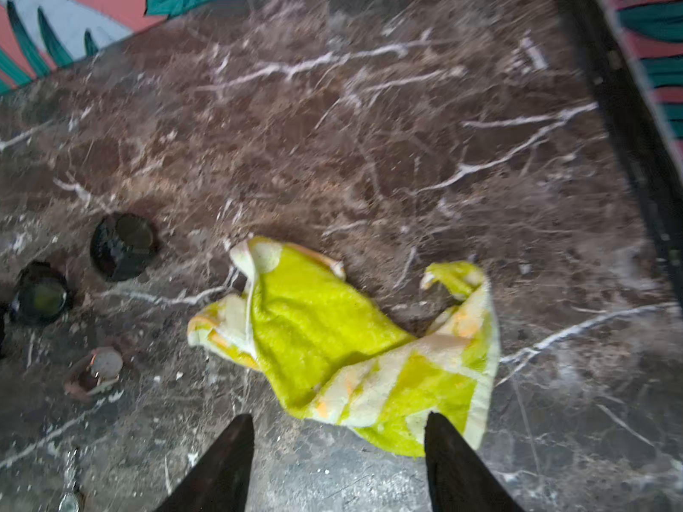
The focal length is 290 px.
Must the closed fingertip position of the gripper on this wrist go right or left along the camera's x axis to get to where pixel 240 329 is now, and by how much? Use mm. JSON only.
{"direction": "left", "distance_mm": 93}

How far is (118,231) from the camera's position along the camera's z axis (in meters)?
0.303

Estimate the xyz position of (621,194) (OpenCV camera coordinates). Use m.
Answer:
(0.246, -0.050, 0.258)

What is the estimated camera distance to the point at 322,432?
0.897 feet

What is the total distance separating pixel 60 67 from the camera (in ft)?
1.471

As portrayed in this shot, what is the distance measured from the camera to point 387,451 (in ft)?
0.807

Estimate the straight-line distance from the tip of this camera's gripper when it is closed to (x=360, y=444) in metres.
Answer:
0.206

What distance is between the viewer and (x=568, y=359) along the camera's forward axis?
0.801 ft

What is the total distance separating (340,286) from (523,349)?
0.170 metres

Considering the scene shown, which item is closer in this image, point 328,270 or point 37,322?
point 328,270

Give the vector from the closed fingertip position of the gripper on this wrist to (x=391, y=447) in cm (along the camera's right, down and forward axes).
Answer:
(4.4, 10.1, 15.1)

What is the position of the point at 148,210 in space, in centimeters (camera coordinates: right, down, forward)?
(-24.2, -5.3, 35.5)

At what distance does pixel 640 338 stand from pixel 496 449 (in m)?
0.144

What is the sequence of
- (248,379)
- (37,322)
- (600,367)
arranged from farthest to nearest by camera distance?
(37,322)
(248,379)
(600,367)

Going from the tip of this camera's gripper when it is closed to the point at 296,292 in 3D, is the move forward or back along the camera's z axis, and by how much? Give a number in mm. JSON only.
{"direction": "forward", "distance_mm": 186}

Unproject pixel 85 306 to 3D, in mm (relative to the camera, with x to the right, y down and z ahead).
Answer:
(-319, 59, 348)

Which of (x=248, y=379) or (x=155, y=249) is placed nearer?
(x=248, y=379)

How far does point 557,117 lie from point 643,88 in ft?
0.393

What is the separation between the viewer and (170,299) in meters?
0.327

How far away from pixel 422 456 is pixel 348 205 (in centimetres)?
22.9

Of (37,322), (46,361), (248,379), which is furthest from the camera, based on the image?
(46,361)

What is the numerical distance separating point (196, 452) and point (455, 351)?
0.276 meters

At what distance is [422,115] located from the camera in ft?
1.007

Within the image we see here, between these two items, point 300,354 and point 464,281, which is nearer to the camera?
point 464,281

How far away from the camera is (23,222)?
392 mm

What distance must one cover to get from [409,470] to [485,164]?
27.6cm

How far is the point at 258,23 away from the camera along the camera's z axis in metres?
0.372
